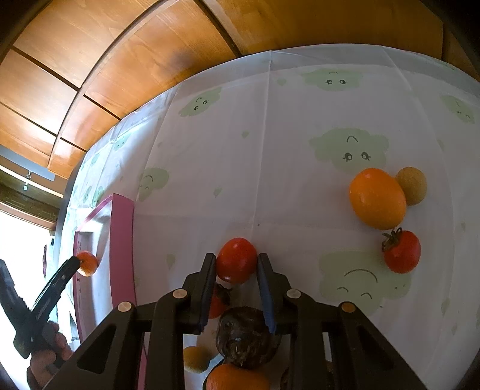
range to the dark brown fruit @ column 244, row 337	8.8 centimeters
range to the tray @ column 121, row 240	17.1 centimeters
range to the red tomato @ column 235, row 255	10.7 centimeters
range to the small yellow fruit @ column 196, row 358	10.0 centimeters
the red tomato @ column 235, row 255 measured width	2.5 centimeters
